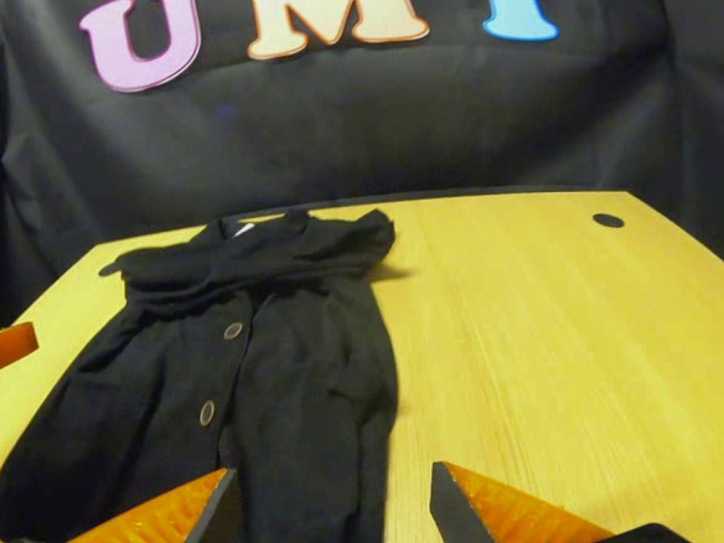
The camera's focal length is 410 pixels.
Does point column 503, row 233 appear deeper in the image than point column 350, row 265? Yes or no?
Yes.
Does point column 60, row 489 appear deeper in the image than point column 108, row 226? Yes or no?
No.
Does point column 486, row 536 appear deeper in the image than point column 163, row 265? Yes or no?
No.
